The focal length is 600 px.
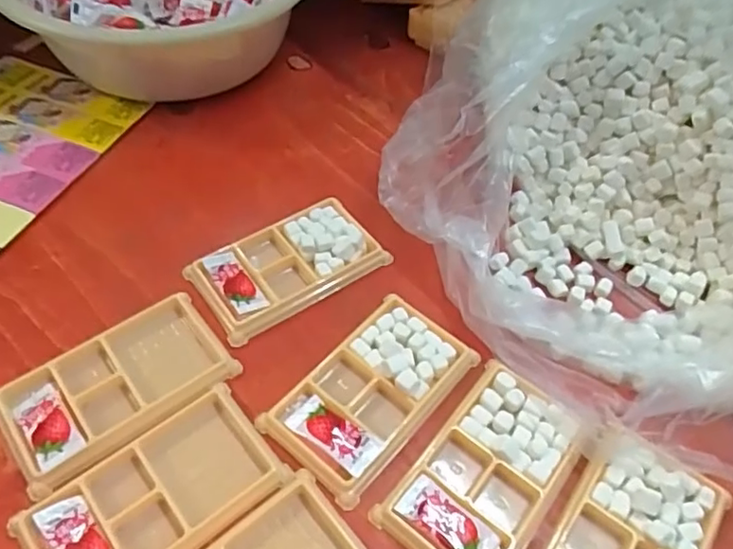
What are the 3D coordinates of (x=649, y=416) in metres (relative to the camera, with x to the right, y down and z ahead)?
(0.180, 0.090, 0.380)

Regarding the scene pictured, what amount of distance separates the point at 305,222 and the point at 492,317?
16.7 cm

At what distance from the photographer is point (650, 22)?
469 millimetres

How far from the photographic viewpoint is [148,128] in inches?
21.52

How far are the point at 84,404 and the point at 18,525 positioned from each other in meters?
0.08

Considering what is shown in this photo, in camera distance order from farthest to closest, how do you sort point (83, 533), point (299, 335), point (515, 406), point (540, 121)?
point (540, 121) > point (299, 335) > point (515, 406) > point (83, 533)

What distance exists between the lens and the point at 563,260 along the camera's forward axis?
1.523 ft

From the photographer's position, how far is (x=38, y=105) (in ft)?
1.80

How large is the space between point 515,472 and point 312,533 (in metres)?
0.12

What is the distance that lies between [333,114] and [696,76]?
306mm

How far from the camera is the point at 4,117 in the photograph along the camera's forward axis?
537 millimetres

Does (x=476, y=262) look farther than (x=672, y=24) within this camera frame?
No

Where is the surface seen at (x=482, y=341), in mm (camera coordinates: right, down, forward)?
(81, 47, 417)

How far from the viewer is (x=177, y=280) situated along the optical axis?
44.4cm

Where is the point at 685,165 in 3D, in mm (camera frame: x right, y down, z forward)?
(247, -85, 464)

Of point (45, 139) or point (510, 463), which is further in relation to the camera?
point (45, 139)

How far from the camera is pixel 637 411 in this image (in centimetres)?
38.2

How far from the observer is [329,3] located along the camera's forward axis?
2.274ft

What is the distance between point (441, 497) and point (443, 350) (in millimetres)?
98

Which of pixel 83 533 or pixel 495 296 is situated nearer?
pixel 83 533

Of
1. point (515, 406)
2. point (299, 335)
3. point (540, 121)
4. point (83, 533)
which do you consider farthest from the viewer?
point (540, 121)

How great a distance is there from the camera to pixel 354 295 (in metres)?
0.45

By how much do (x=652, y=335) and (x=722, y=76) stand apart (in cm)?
20.4
